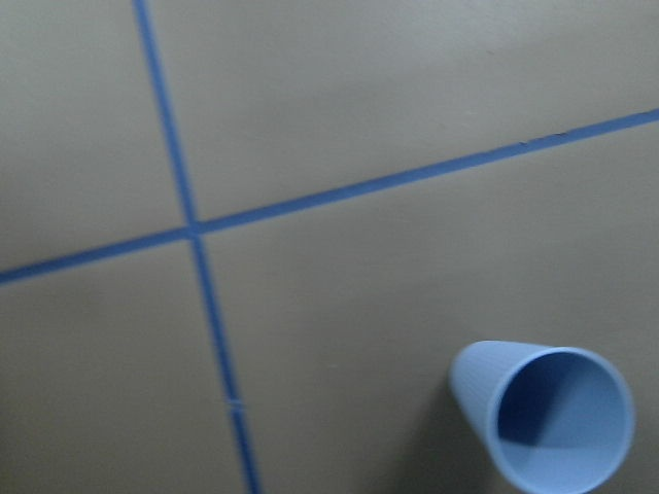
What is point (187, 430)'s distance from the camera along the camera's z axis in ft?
1.159

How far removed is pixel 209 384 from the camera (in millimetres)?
356

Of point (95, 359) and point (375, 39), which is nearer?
point (95, 359)

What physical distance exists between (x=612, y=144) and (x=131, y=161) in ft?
1.243

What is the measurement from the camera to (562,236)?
14.94 inches

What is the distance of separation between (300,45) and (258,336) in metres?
0.227

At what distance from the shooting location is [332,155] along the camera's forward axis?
0.371m

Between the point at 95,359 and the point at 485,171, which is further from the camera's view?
the point at 485,171

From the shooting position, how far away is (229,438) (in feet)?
1.164

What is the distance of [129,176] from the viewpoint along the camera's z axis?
1.181 ft

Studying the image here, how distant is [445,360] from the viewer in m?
0.369

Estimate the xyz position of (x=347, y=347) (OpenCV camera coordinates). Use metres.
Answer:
(0.013, 0.074, 0.364)

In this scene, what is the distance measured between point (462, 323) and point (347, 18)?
0.841 ft

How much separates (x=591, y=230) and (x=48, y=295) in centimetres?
41.9

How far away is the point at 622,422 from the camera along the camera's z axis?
27.5 centimetres

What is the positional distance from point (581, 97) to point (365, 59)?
0.178 metres

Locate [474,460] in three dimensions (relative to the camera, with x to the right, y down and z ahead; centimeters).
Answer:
(11.0, 16.1, 36.6)

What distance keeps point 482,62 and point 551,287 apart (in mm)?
187

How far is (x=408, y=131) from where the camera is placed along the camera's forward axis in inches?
14.80

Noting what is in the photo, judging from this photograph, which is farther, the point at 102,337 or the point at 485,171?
the point at 485,171

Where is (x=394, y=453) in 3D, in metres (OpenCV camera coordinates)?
(0.049, 0.154, 0.362)
